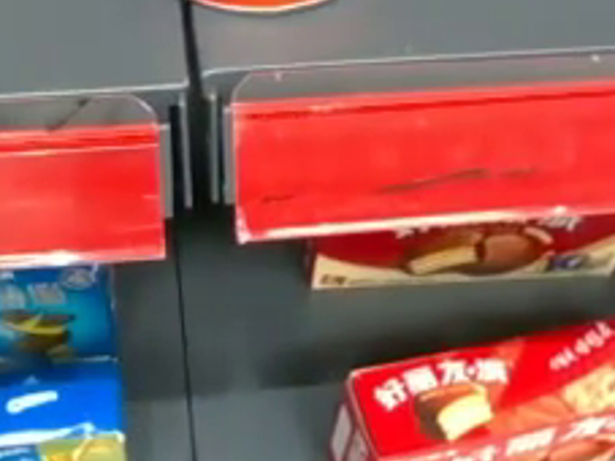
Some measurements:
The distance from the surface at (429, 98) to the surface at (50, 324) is thirty-nine centimetres.
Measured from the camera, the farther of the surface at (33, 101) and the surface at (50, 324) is the surface at (50, 324).
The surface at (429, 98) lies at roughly twenty-four centimetres from the camera.
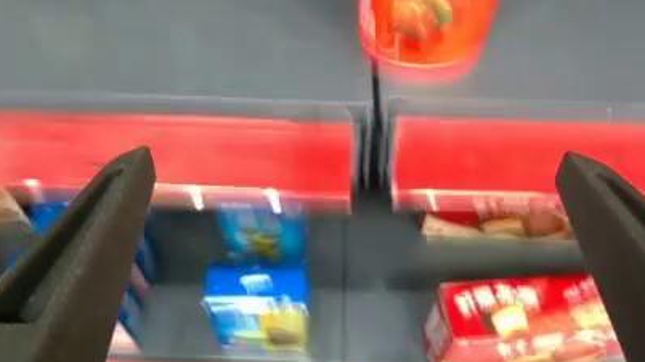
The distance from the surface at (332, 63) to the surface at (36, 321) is twenty-one centimetres.
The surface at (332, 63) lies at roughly twenty-six centimetres from the camera.
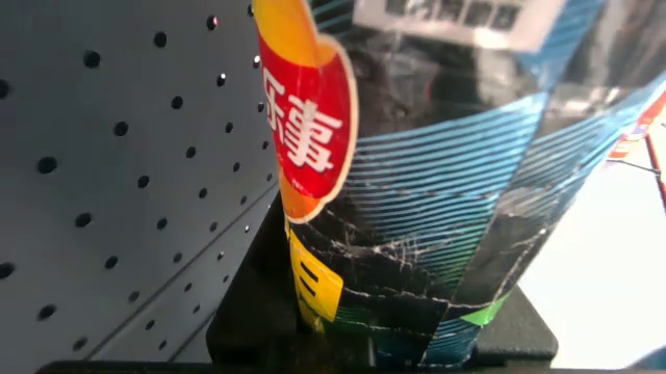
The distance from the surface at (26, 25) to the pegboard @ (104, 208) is six centimetres.
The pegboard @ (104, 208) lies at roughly thirteen centimetres from the camera.
